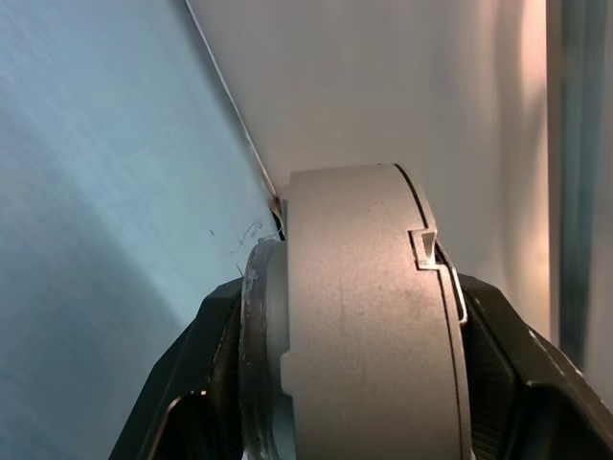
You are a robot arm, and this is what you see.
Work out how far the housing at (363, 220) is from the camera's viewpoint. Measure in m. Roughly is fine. ~0.07 m
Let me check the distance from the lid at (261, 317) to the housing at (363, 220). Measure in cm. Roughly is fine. ~3 cm
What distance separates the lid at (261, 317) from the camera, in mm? ~72 mm
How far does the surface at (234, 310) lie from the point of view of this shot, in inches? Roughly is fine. ~3 in
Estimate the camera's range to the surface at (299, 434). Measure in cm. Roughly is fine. ~6 cm
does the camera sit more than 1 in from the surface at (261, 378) Yes
